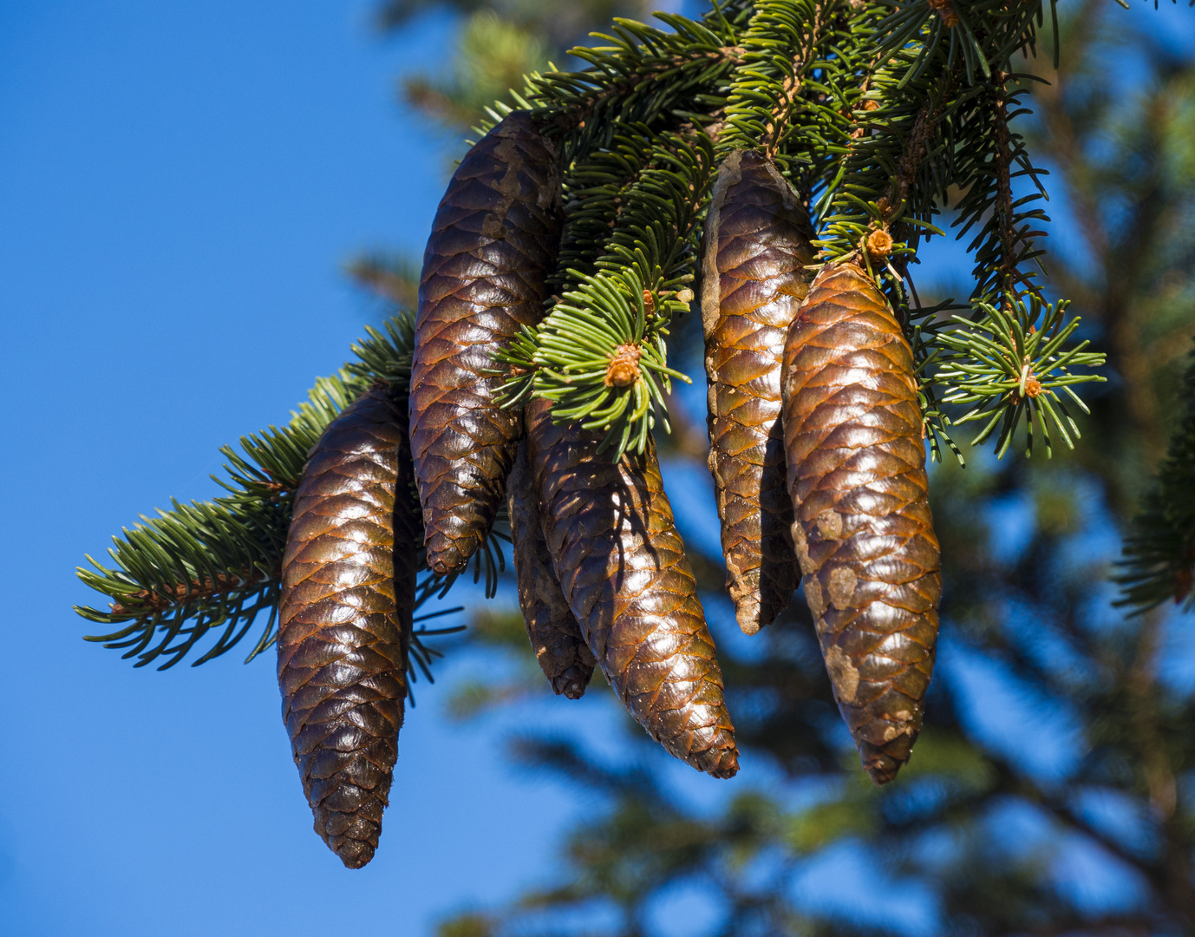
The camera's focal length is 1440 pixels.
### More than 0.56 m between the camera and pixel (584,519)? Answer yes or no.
no

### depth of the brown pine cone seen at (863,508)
about 0.337 m

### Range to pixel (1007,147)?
about 0.411 m

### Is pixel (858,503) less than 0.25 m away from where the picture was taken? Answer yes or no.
no

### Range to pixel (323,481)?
about 0.431 m

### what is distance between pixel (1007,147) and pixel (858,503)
about 0.136 m

